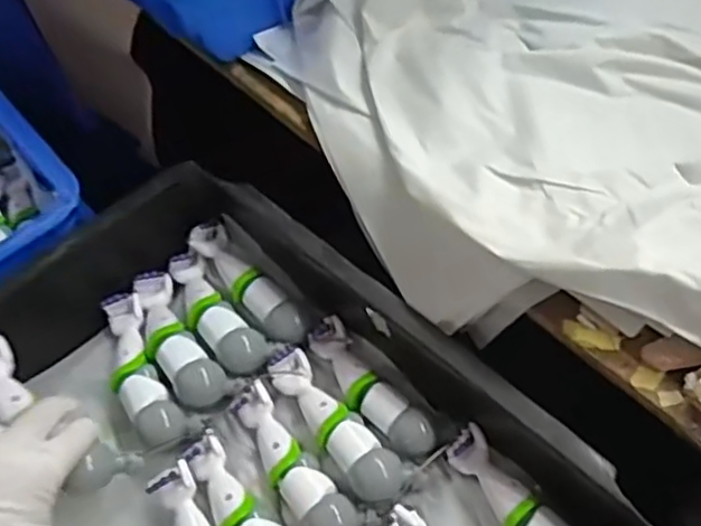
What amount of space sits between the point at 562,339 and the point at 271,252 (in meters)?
0.27

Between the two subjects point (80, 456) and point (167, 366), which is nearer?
point (80, 456)

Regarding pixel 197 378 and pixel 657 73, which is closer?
pixel 657 73

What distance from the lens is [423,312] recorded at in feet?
1.59

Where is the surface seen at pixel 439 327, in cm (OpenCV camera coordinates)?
(6.3, 4.5, 47.8)

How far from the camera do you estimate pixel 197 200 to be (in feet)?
1.98

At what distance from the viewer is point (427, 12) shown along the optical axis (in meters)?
0.58

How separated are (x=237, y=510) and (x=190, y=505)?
0.116 ft

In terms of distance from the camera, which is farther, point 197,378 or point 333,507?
point 197,378

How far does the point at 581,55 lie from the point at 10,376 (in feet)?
1.55

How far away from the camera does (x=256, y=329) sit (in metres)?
0.59

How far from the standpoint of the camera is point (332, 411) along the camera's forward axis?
0.51 meters

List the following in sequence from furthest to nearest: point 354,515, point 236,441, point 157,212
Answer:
1. point 157,212
2. point 236,441
3. point 354,515

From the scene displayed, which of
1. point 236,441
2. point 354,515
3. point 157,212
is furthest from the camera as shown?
point 157,212

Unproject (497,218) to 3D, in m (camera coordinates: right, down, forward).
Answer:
(0.095, -0.029, 0.440)

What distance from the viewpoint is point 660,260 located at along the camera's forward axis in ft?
1.21

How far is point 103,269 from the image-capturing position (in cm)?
62.4

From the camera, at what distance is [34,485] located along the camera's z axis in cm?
45.0

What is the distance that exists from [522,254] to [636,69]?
18.8 centimetres

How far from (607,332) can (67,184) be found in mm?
457

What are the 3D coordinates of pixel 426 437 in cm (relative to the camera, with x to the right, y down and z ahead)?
(5.4, 12.4, 48.4)

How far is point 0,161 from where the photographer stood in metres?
0.75

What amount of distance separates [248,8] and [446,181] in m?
0.23
